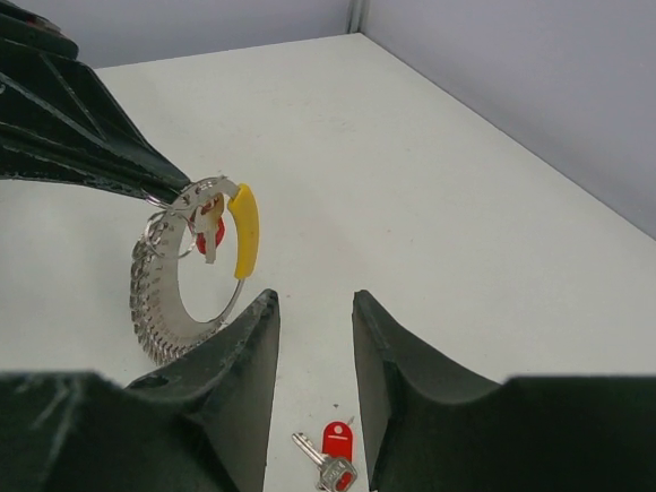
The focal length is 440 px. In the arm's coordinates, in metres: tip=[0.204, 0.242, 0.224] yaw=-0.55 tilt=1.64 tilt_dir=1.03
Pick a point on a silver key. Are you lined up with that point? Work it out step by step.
Silver key: pixel (337, 473)
Spot straight below the gripper: (280, 483)
Error right in the image: about 0.040 m
Error up in the image: about 0.008 m
Image right, in the arm's axes = (cos(yaw), sin(yaw)) = (cos(-0.55), sin(-0.55)) = (0.853, -0.523)
Image up, in the arm's axes = (-sin(yaw), cos(yaw)) = (0.523, 0.853)
Move = error right * image right + error up * image up = 0.040 * (0.853, -0.523) + 0.008 * (0.523, 0.853) = (0.038, -0.014) m
Target = tip + move = (0.204, 0.242) + (0.038, -0.014) = (0.242, 0.228) m
Length of the move = sqrt(0.038^2 + (-0.014)^2) = 0.040 m
Lined up (within 0.02 m)? 0.040 >= 0.02, so no
